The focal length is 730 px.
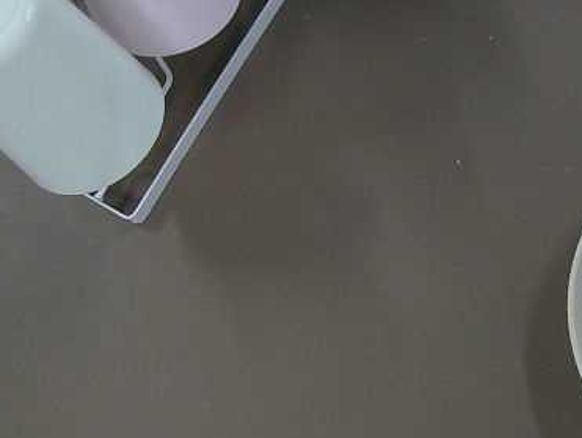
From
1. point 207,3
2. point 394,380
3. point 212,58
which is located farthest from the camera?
point 212,58

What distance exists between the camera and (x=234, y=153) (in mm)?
436

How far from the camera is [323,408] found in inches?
15.49

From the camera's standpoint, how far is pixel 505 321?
385 mm

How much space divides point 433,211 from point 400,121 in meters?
0.06

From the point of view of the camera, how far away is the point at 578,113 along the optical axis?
0.40 metres

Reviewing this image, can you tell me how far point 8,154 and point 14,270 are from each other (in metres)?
0.13

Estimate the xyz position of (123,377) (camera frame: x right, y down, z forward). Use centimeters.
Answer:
(-9.4, 9.0, 41.9)

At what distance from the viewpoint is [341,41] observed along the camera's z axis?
0.44 meters

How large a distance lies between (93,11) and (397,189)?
0.18m

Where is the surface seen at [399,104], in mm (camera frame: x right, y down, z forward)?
(63, -66, 423)

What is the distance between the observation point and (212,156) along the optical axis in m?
0.44

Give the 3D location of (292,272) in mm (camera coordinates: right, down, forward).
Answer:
(1, 30, 414)

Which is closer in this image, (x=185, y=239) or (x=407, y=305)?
(x=407, y=305)

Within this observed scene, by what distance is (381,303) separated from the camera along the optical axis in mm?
400

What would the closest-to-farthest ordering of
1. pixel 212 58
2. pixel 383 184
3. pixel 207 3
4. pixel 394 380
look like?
pixel 207 3 → pixel 394 380 → pixel 383 184 → pixel 212 58

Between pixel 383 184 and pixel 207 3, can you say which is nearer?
pixel 207 3

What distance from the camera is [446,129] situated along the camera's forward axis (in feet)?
1.36

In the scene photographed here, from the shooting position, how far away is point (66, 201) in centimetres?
44.9

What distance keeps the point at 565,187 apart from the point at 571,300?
0.227ft

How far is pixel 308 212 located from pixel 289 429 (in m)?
0.12

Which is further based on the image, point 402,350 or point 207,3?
point 402,350

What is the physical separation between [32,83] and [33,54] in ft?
0.04
